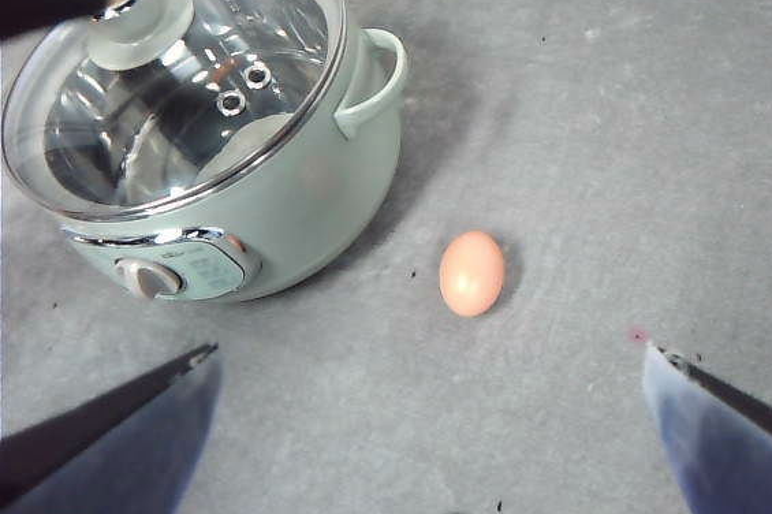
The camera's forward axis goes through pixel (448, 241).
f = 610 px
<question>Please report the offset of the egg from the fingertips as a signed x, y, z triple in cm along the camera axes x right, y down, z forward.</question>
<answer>(1.4, -0.5, 25.8)</answer>
